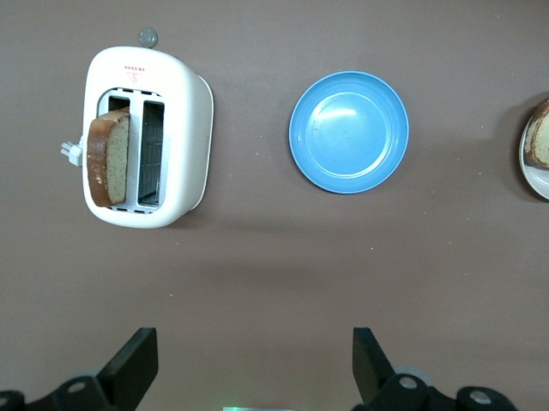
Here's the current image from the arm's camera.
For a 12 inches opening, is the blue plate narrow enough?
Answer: Yes
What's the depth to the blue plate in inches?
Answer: 22.1 inches
